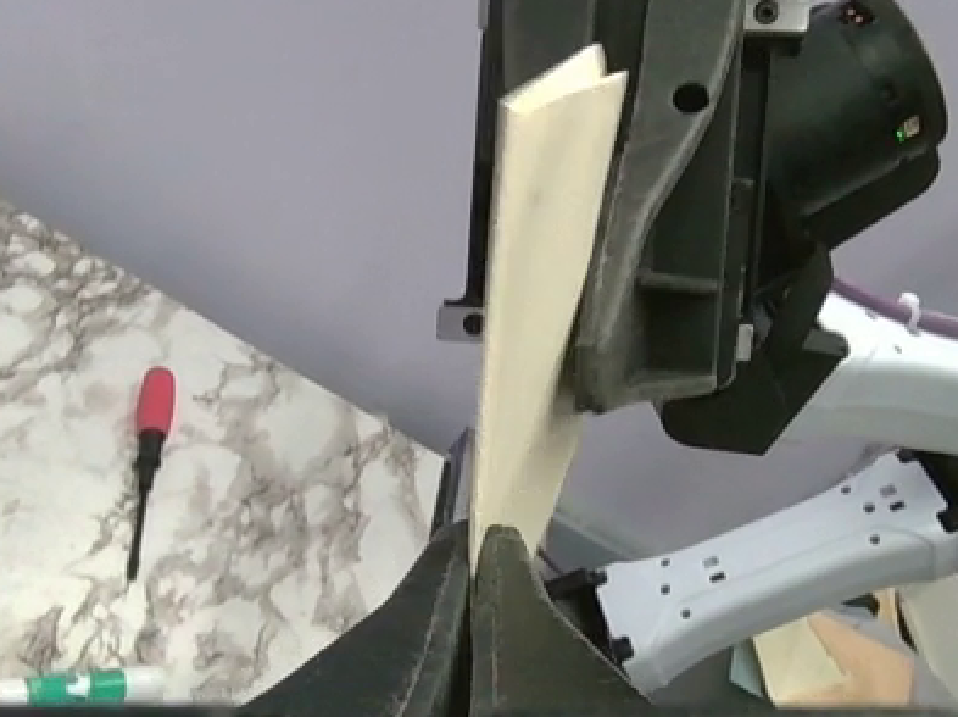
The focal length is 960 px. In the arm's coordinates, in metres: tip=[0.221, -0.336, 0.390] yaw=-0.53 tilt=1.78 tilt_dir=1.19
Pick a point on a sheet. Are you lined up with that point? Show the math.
Sheet: at (539, 293)
Spot straight below the gripper: (479, 547)
Offset right in the picture ≈ -0.012 m (as if seen from straight overhead; perspective puts the point's pixel right of the landing spot)
Offset up in the picture ≈ 0.015 m
Picture right, in the arm's axes = (cos(yaw), sin(yaw)) = (cos(-0.53), sin(-0.53)) = (0.863, -0.506)
Picture up, in the arm's axes = (-sin(yaw), cos(yaw)) = (0.506, 0.863)
Move = offset right * picture right + offset up * picture up = -0.012 * (0.863, -0.506) + 0.015 * (0.506, 0.863) = (-0.003, 0.019) m
Target = tip + move = (0.221, -0.336) + (-0.003, 0.019) = (0.218, -0.317) m
Length of the move = sqrt((-0.003)^2 + 0.019^2) = 0.019 m
Lined up (within 0.02 m)? 0.019 < 0.02, so yes
